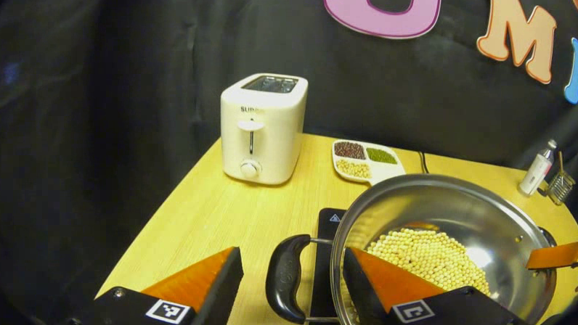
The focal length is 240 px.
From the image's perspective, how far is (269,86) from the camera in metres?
0.380

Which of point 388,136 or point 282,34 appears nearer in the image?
point 282,34

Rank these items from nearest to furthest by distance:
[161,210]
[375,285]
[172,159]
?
[375,285], [161,210], [172,159]

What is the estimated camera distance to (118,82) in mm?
326

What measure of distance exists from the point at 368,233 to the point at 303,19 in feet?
1.639

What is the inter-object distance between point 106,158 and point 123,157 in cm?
4.9

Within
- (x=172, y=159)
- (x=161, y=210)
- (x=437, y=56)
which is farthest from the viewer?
(x=172, y=159)

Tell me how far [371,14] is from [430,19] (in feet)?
0.461

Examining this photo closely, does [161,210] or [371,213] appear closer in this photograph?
[371,213]

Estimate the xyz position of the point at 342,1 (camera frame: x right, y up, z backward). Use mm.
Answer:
(116, 400, -385)

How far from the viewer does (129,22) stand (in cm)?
27.9

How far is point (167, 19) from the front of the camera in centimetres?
36.4

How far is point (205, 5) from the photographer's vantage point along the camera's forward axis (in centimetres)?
41.3

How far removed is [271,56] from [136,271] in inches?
21.47

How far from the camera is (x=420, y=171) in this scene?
1.547 ft

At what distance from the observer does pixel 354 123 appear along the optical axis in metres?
0.570

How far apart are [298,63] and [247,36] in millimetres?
149

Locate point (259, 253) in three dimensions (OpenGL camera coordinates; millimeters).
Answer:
(-36, -126, -262)

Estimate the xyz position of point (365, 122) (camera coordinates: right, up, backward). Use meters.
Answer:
(0.195, 0.114, -0.561)

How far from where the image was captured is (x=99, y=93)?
292 mm

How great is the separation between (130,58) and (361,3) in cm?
50.1

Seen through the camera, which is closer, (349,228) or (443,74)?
(349,228)

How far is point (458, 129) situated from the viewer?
1.656 ft
